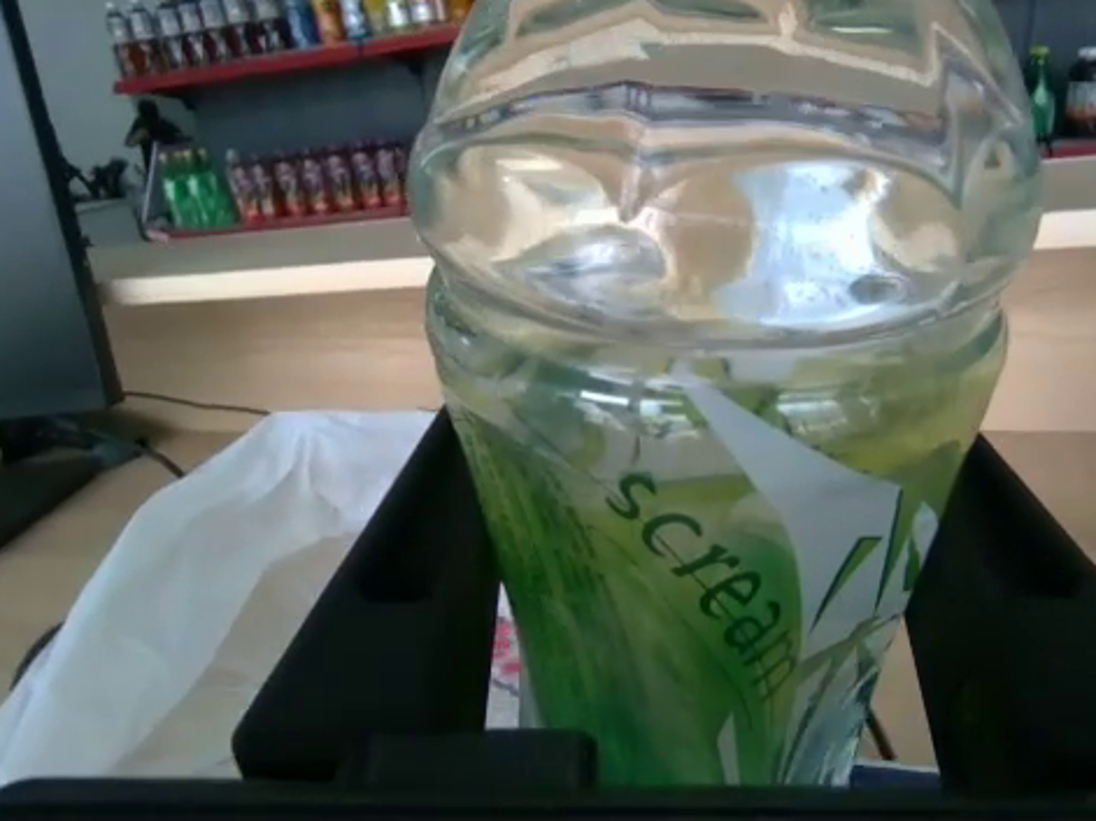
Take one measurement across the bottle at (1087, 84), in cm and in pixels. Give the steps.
Actual size ≈ 18.3 cm
Endpoints: (1081, 134), (1092, 47)
Size in pixels = √((1092 - 1081)² + (134 - 47)²) = 88 px
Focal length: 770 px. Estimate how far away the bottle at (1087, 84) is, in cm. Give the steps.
Distance from the camera = focal length × actual size / size in pixels = 770 × 18.3 / 88 = 160.1 cm
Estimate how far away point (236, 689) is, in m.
0.385
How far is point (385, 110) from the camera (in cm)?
195.8
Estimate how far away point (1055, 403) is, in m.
0.499
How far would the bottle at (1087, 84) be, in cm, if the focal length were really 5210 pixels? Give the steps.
Distance from the camera = focal length × actual size / size in pixels = 5210 × 18.3 / 88 = 1083.4 cm
